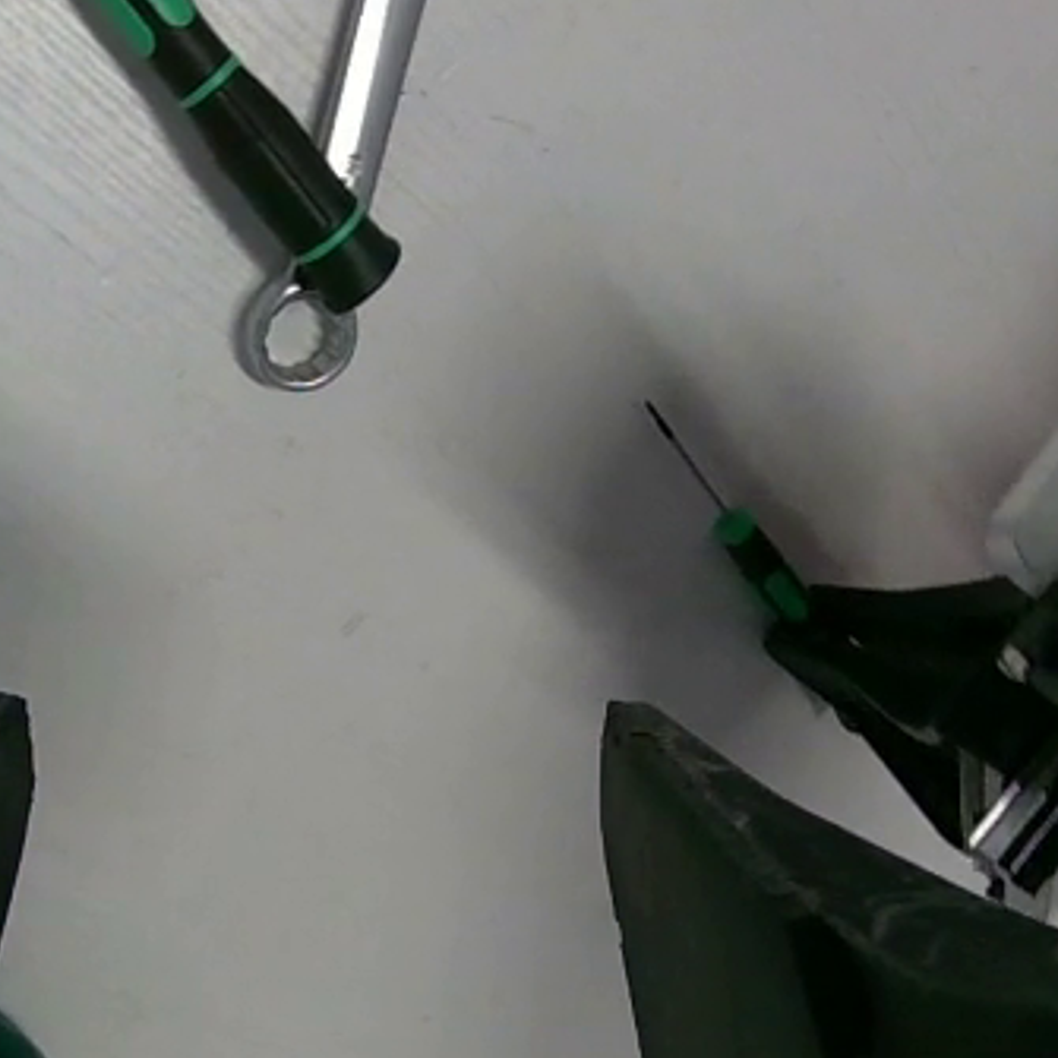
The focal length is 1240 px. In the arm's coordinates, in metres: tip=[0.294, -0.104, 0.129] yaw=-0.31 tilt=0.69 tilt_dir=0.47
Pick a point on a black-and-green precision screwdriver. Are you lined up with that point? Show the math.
Black-and-green precision screwdriver: at (339, 254)
Going straight down, the gripper lands at: (32, 458)
Offset right in the picture ≈ 0.055 m
Offset up in the picture ≈ 0.038 m
Picture right, in the arm's axes = (cos(yaw), sin(yaw)) = (cos(-0.31), sin(-0.31)) = (0.952, -0.305)
Picture up, in the arm's axes = (-sin(yaw), cos(yaw)) = (0.305, 0.952)
Move = offset right × picture right + offset up × picture up = 0.055 × (0.952, -0.305) + 0.038 × (0.305, 0.952) = (0.064, 0.019) m
New position = tip + move = (0.294, -0.104) + (0.064, 0.019) = (0.358, -0.085) m
Length of the move = √(0.064² + 0.019²) = 0.067 m
Lined up (within 0.02 m)? 0.067 ≥ 0.02, so no
